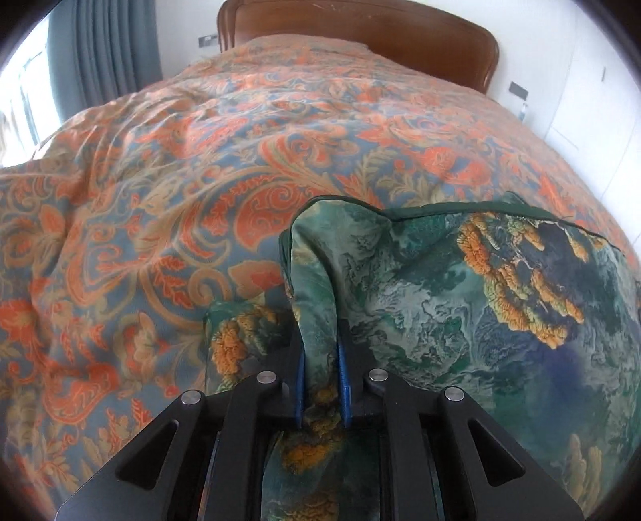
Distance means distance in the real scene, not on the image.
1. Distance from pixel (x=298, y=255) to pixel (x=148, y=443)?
Approximately 0.094 metres
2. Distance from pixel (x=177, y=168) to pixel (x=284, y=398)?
Approximately 0.204 metres
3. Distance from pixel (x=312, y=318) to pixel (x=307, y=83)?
Approximately 0.549 metres
